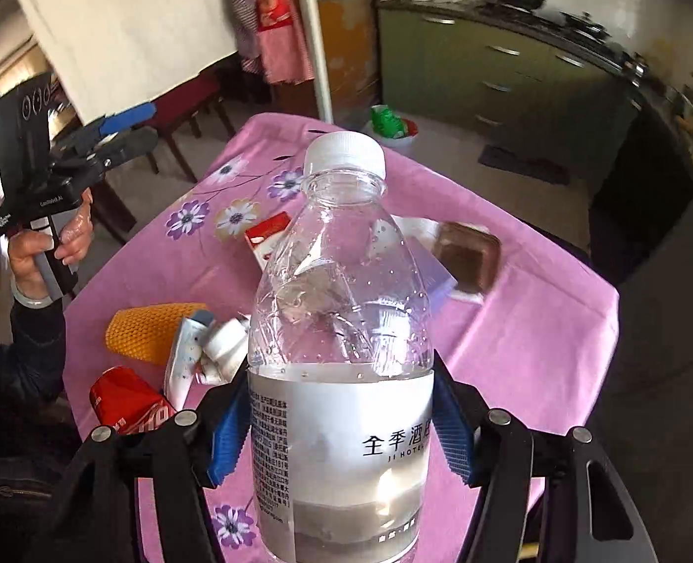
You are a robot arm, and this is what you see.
Is the distance from the camera to the spot at pixel x=449, y=448 greater than the distance to the spot at pixel x=336, y=50? Answer: Nope.
I'd like to know the distance between the spot at pixel x=336, y=50 and the spot at pixel x=449, y=448. Answer: 143.9 centimetres.
How far away from the viewer does the spot at pixel x=470, y=37 sit? Answer: 101.6 centimetres.
State how much farther from the camera the spot at pixel x=449, y=69 is than the spot at pixel x=310, y=504. Answer: 115.2 centimetres.
How far is the spot at pixel x=312, y=328 from where the picture was taken? Answer: 8.8 centimetres.
If you stretched a string from the spot at pixel x=470, y=37 straight to the spot at pixel x=312, y=328, how long would it be? Answer: 161.6 centimetres.
